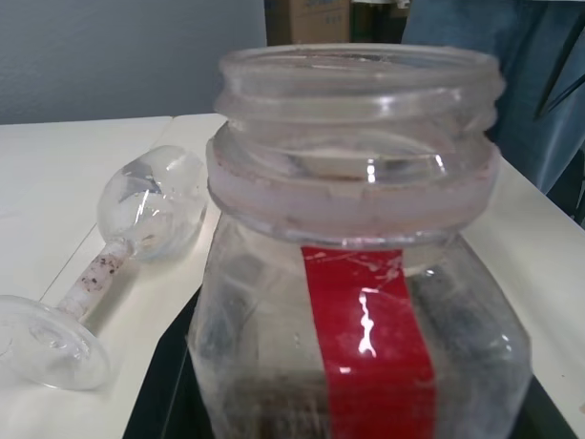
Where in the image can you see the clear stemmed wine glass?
(146, 208)

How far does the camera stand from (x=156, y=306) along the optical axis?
0.816ft

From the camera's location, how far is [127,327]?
0.23 metres

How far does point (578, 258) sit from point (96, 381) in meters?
0.33

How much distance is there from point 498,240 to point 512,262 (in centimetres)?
2.3

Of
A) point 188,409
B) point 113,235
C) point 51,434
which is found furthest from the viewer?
point 113,235

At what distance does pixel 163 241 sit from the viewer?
0.29 meters

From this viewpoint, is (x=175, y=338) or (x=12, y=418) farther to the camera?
(x=12, y=418)

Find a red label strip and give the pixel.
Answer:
(365, 309)

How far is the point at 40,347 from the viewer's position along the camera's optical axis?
0.706 feet

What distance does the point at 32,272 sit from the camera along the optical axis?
288 millimetres

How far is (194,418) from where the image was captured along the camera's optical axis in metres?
0.06

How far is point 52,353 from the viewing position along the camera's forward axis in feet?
0.71

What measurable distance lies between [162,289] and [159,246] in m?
0.04

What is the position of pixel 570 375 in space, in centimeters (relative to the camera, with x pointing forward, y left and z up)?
(19.9, -14.8, -8.3)

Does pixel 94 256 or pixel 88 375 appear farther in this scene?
pixel 94 256

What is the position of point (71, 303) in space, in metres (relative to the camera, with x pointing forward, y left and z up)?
(0.230, 0.137, -0.052)

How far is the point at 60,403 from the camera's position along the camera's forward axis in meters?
0.20
